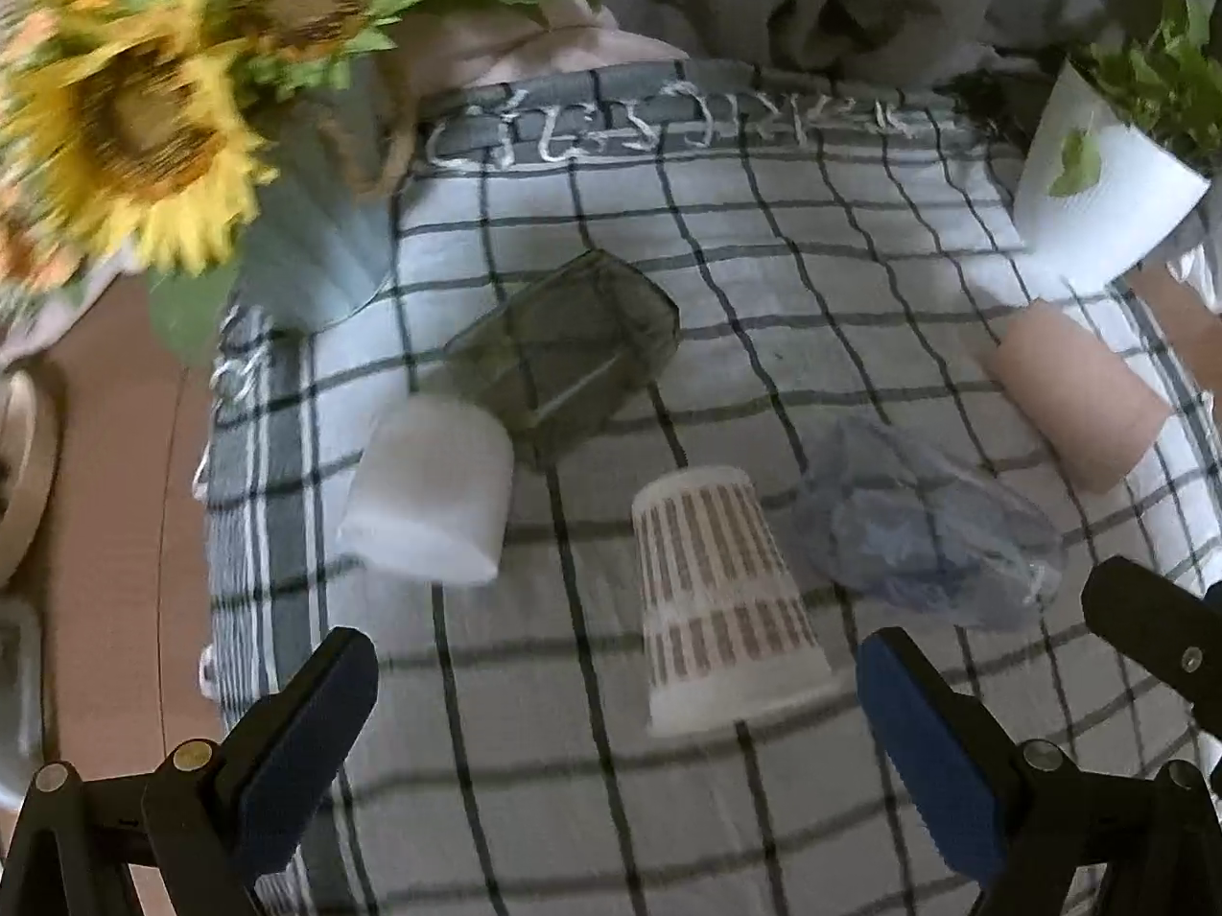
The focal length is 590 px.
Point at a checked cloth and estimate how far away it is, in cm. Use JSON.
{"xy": [519, 877], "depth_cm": 20.6}
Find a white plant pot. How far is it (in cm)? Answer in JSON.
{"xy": [1090, 236], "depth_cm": 31.2}
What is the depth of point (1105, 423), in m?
0.241
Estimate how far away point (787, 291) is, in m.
0.334
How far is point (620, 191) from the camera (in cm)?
36.8
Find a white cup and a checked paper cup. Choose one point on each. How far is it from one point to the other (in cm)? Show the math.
White cup: pixel (429, 500), depth ≈ 21.2 cm
Checked paper cup: pixel (732, 646), depth ≈ 18.8 cm
Difference in the image plane ≈ 11.8 cm
Depth difference = 21.2 − 18.8 = 2.4 cm
Total distance = √(difference in the image plane² + depth difference²) = √(11.8² + 2.4²) = 12.0 cm
